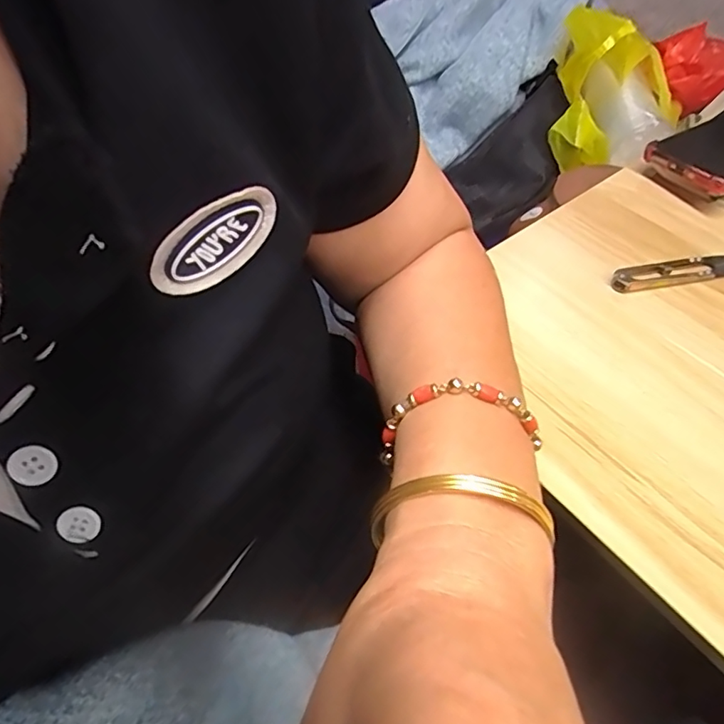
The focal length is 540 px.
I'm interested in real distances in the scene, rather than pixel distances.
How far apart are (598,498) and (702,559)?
57 millimetres

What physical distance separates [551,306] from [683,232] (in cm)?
12.8

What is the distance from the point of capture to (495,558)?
5.74 inches

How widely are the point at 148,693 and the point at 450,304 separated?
0.200m

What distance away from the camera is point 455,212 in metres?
0.289

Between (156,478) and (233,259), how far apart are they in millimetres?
78

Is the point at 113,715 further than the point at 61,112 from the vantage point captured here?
Yes

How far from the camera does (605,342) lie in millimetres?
344

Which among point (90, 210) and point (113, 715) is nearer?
point (90, 210)

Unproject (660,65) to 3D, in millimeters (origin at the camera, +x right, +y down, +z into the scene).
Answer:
(331, -327, 592)

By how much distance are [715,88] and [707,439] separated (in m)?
0.520

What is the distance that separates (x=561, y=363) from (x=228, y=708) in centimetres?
25.9

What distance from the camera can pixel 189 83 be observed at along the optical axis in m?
0.142

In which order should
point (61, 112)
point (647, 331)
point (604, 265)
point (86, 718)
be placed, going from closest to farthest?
point (61, 112), point (86, 718), point (647, 331), point (604, 265)

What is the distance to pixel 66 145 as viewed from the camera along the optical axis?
0.134 metres

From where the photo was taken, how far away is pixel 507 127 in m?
0.644

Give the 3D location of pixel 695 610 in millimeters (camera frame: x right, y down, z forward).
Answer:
(157, 117, 234)

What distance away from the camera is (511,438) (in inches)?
7.91

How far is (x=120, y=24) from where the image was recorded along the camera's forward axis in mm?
129

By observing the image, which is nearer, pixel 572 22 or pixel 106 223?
pixel 106 223

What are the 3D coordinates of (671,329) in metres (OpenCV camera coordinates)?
(0.205, -0.021, 0.341)

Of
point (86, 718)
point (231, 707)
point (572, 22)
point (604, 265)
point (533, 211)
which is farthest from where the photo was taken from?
point (572, 22)

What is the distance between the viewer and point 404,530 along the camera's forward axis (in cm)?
15.5
